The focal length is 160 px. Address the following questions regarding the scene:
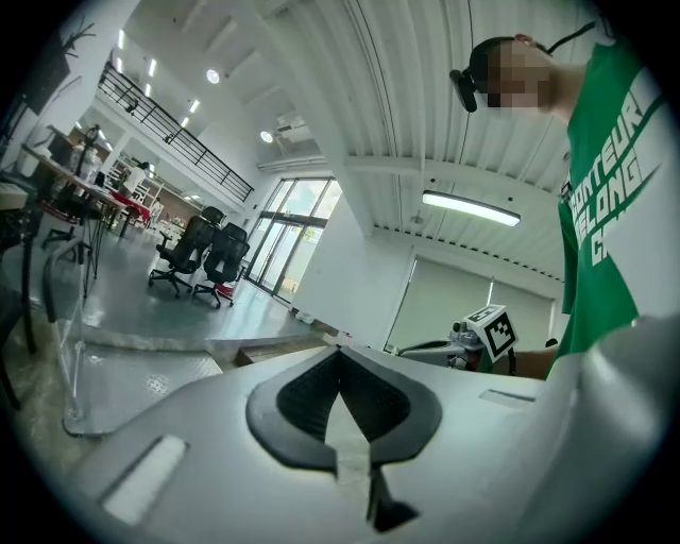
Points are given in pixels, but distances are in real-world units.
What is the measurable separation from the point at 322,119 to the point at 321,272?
3.053 meters

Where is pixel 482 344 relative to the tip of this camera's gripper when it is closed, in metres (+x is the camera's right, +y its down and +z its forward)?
(0.204, 0.060, 0.069)

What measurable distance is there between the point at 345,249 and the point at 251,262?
11.835ft

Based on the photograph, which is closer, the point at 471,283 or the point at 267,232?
the point at 471,283

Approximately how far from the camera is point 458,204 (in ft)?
4.915

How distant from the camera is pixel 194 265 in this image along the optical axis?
1.644 m

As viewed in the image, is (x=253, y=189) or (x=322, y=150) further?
(x=253, y=189)

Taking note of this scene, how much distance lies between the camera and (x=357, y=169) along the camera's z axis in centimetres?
189.7

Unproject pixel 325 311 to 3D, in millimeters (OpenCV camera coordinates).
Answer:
(-322, 980, 3537)

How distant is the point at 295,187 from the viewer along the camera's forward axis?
5.768m

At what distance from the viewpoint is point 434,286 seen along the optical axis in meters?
3.038

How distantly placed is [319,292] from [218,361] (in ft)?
8.602

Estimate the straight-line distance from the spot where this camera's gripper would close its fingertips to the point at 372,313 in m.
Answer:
3.264

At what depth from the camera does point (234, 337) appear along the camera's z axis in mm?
1427

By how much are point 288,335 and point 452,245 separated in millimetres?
3467

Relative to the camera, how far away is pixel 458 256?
2.891m

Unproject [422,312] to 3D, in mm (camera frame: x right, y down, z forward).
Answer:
(1649, 897, 2969)

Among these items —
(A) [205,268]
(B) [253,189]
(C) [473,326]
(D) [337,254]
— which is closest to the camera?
(C) [473,326]

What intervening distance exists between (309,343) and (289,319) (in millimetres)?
820

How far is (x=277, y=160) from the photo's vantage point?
5555 millimetres

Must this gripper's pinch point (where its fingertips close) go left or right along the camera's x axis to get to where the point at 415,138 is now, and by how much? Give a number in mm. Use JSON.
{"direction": "right", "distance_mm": 785}

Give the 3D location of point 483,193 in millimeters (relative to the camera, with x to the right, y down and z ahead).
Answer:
(1790, -927, 1504)

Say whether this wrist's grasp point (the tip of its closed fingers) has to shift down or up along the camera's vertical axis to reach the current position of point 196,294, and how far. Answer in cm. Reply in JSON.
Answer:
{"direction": "down", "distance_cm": 33.0}

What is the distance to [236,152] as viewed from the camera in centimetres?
499.2

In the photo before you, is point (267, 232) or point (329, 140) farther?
point (267, 232)

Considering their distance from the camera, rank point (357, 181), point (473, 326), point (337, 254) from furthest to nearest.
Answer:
point (337, 254), point (357, 181), point (473, 326)

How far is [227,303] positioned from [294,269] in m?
2.441
